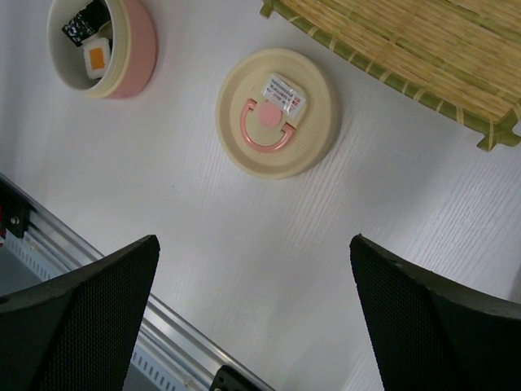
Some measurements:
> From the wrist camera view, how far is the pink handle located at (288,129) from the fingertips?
15.7 cm
